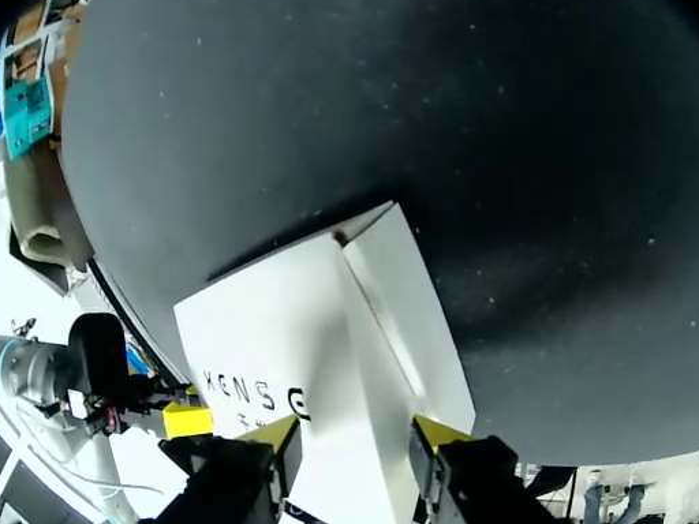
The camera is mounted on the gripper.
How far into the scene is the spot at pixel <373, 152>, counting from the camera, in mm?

It's about 107 mm away.

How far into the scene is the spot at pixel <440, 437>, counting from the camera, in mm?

It's about 80 mm away.

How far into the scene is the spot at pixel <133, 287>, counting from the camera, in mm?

It's about 412 mm away.

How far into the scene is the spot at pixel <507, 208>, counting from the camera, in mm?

It's about 91 mm away.

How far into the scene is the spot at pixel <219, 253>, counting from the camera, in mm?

It's about 197 mm away.

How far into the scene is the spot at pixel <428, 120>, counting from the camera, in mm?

It's about 91 mm away.

